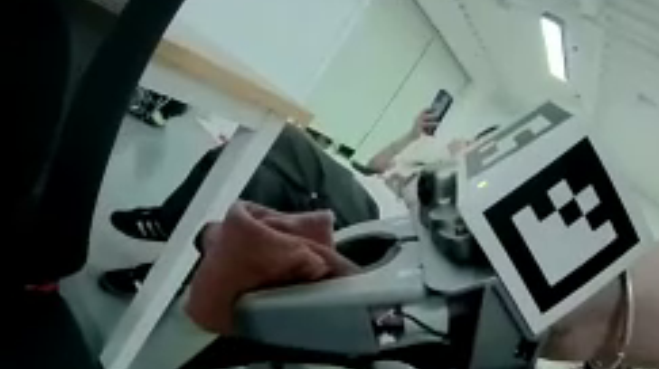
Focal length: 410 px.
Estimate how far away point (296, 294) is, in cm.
19.0
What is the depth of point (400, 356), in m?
0.193
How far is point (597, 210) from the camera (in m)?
0.135
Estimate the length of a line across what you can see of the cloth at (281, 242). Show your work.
Actual size ≈ 8.6 cm
Endpoints: (191, 290), (331, 217)
Size in pixels = √((331 - 191)² + (290 - 217)²) = 158 px
